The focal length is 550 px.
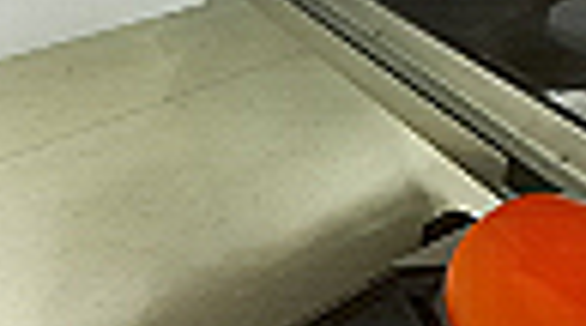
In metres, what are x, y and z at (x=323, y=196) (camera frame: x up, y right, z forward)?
(-0.056, 0.053, 0.926)

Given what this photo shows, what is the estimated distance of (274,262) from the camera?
2.909ft

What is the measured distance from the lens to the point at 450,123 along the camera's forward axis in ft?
1.301

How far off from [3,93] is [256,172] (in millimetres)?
362

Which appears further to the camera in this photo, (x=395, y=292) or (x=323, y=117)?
(x=323, y=117)

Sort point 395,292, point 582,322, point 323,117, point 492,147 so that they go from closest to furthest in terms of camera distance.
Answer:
point 582,322 → point 492,147 → point 395,292 → point 323,117

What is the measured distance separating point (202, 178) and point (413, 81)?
0.507 metres

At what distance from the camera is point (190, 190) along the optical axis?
86.2 cm

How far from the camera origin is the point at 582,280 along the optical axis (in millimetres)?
113

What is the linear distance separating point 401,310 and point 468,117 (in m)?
0.366

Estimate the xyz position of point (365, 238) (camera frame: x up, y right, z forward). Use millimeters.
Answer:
(-130, 126, 940)

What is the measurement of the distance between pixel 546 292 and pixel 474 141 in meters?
0.277

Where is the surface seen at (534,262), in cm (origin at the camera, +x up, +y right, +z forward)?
(-2.4, 5.8, 12.6)

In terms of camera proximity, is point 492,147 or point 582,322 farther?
point 492,147

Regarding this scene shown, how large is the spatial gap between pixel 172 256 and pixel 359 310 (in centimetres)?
30.8

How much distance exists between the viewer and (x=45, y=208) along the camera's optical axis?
803mm

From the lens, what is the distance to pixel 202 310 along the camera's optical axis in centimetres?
84.4

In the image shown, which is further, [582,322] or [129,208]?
[129,208]

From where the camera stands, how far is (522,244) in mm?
135

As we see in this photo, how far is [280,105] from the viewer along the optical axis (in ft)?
3.039

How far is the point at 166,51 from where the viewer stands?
34.68 inches

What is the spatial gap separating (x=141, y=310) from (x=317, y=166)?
340mm

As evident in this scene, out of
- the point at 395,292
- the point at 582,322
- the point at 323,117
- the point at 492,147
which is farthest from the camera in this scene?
the point at 323,117
